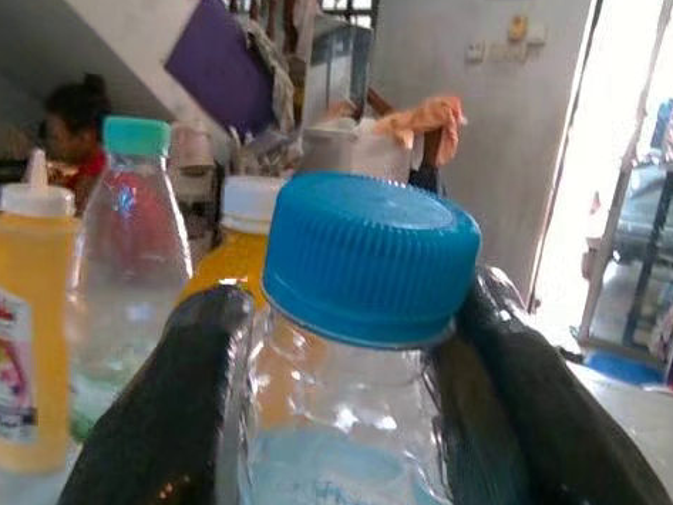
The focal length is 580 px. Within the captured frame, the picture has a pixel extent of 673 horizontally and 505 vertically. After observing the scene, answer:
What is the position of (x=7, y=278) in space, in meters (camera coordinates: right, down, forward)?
(-0.182, 0.014, 0.304)

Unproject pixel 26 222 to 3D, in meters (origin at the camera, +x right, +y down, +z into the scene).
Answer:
(-0.171, -0.017, 0.305)

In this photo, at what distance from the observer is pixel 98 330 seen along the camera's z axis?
266 mm

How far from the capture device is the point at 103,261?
0.267 meters

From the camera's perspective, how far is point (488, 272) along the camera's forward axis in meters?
0.087

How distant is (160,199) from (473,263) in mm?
226

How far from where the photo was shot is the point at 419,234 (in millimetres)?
72

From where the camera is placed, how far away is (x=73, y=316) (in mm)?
271

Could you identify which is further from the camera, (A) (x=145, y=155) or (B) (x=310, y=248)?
(A) (x=145, y=155)

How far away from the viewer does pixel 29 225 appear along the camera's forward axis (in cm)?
30.4

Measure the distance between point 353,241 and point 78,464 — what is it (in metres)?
0.040

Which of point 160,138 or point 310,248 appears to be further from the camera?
point 160,138

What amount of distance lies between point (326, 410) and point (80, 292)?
0.212 metres

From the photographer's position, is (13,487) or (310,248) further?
(13,487)

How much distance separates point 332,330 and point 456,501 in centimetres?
3.2

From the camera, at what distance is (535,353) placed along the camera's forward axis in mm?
70

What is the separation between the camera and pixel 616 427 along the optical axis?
66mm

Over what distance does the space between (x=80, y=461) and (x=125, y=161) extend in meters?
0.235

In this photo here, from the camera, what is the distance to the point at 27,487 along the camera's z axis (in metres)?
0.312

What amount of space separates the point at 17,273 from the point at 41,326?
32 mm

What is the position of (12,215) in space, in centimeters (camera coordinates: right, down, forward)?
(-18.1, -2.1, 30.8)
